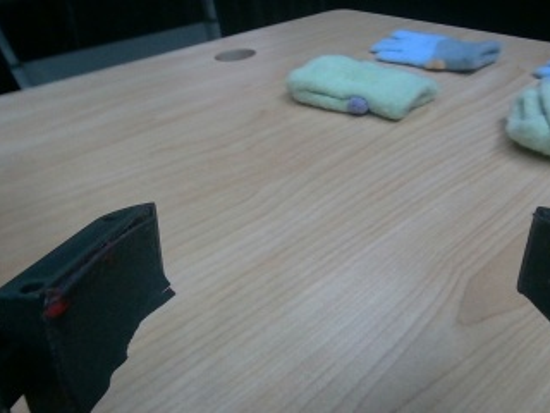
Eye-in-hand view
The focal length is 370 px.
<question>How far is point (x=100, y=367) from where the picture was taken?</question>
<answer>It's roughly 7.1 cm from the lens.</answer>
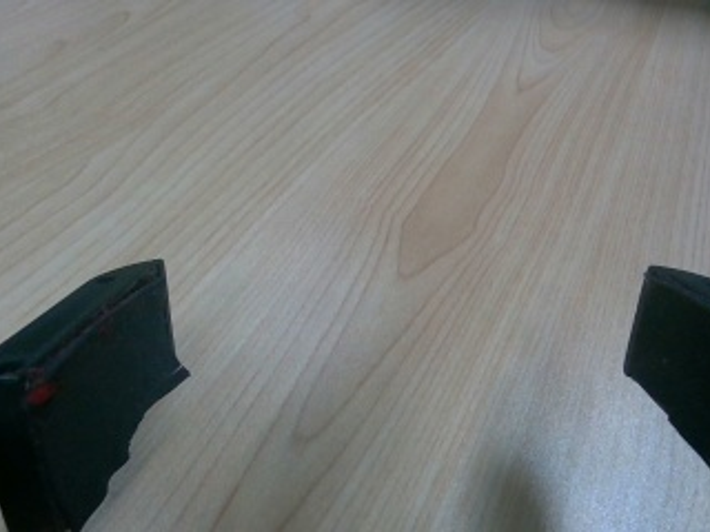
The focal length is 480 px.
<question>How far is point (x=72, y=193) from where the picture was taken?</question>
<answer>It's roughly 17.5 cm from the lens.</answer>
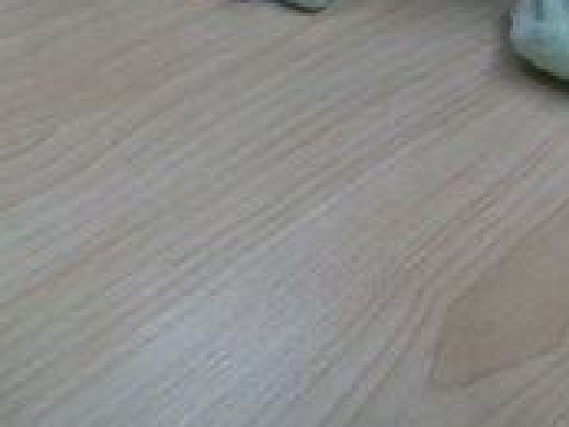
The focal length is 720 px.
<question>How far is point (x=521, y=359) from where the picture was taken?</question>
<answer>It's roughly 16.7 cm from the lens.</answer>
